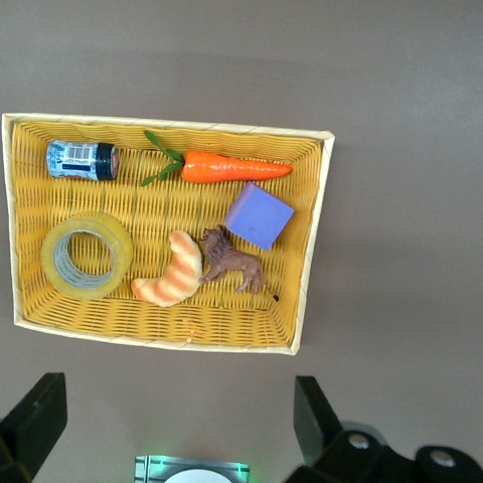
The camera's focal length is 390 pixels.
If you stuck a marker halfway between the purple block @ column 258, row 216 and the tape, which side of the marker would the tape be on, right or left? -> left
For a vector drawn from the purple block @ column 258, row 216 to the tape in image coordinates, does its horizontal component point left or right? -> left
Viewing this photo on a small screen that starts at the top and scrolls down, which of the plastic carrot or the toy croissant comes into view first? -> the plastic carrot
